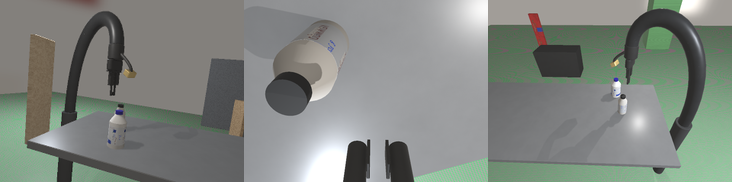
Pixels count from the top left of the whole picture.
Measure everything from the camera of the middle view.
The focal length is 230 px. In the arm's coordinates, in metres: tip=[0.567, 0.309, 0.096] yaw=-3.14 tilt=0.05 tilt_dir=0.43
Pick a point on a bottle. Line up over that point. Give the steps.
Bottle: pixel (307, 67)
Going straight down, the gripper lands at: (382, 43)
Gap right in the image: about -0.055 m
Gap up in the image: about 0.014 m, ignoring height (the point only appears below the landing spot because of the viewpoint)
Image right, in the arm's axes = (cos(yaw), sin(yaw)) = (cos(-3.14), sin(-3.14)) = (-1.000, -0.002)
Image up, in the arm's axes = (-sin(yaw), cos(yaw)) = (0.002, -1.000)
Move = gap right * image right + gap up * image up = -0.055 * (-1.000, -0.002) + 0.014 * (0.002, -1.000) = (0.055, -0.014) m
New position = tip + move = (0.567, 0.309) + (0.055, -0.014) = (0.622, 0.295) m
Length of the move = sqrt(0.055^2 + (-0.014)^2) = 0.057 m
Lined up already (within 0.02 m)? 0.057 >= 0.02, so no
